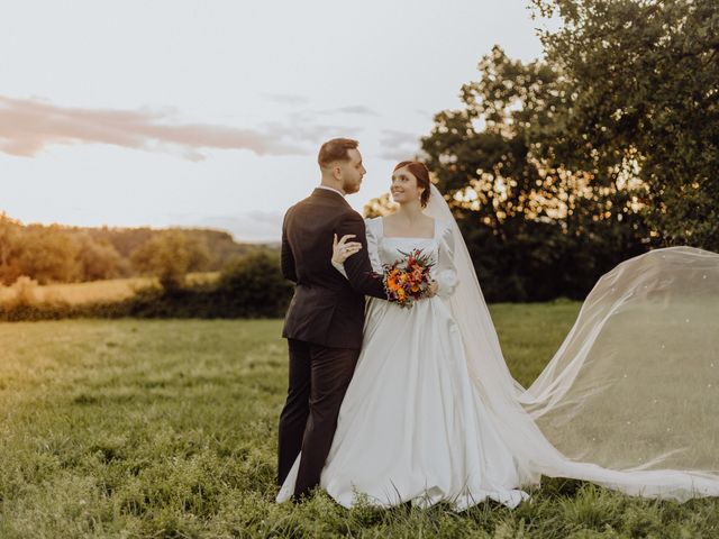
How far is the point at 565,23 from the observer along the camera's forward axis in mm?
10141

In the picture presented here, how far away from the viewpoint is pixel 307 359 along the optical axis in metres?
6.10

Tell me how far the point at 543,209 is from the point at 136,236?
67.6 feet

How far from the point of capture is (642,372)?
6.46m

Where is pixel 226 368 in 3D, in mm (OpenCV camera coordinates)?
(-2540, 1897, 13766)

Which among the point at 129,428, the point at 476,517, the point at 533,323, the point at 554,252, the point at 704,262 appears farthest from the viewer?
the point at 554,252

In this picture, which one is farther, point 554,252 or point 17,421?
point 554,252

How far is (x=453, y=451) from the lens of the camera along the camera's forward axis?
226 inches

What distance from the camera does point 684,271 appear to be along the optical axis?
21.3 feet

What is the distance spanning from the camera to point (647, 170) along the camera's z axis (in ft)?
35.0

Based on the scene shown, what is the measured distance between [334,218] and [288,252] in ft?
2.55

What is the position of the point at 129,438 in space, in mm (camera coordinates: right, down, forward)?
(-2518, 1853, 7906)

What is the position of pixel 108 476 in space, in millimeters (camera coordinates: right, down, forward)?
(-2292, 1892, 6586)

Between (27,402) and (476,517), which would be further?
(27,402)

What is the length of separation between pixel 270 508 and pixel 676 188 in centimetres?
751

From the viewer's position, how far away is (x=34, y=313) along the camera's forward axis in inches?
1089

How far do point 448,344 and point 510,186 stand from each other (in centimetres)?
3262

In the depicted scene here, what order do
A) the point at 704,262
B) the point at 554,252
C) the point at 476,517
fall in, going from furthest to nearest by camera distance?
the point at 554,252 > the point at 704,262 > the point at 476,517

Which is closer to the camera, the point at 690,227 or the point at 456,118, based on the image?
the point at 690,227

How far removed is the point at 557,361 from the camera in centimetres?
696

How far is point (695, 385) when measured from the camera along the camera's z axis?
20.2 ft

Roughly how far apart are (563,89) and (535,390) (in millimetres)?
5778

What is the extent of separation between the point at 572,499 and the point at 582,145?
712 centimetres
